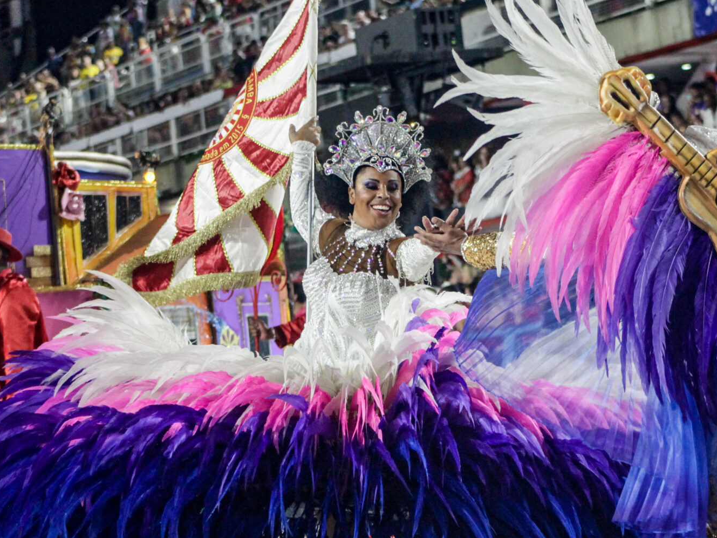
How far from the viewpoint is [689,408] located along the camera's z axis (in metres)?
4.11

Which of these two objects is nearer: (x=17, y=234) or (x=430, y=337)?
(x=430, y=337)

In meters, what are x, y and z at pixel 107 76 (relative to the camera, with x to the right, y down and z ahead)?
(-4.55, -3.49, 26.23)

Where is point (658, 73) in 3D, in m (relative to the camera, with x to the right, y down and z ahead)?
(3.63, -2.37, 17.41)

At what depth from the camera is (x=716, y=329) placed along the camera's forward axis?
4.06m

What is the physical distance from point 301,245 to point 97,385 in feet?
47.4

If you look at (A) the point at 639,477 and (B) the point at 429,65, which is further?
(B) the point at 429,65

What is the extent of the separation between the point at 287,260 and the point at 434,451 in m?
14.1

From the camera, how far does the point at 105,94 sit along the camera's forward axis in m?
26.3

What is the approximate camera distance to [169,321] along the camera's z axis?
522 cm

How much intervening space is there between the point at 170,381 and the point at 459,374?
3.04 ft

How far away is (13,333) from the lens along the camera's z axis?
7228mm

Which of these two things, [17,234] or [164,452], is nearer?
[164,452]

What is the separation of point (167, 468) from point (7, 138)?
2431 cm

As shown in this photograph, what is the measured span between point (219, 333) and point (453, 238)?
6.47 meters

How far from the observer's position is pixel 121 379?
4738mm

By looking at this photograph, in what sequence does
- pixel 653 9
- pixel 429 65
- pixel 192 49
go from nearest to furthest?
1. pixel 429 65
2. pixel 653 9
3. pixel 192 49

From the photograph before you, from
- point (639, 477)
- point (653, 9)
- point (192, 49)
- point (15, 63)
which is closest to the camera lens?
point (639, 477)

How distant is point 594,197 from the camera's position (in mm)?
4230

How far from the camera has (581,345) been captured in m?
4.43

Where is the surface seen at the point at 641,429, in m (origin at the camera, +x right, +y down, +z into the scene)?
(0.82, 0.47, 4.23)

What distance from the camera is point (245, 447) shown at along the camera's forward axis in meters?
4.33

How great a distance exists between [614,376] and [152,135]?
783 inches
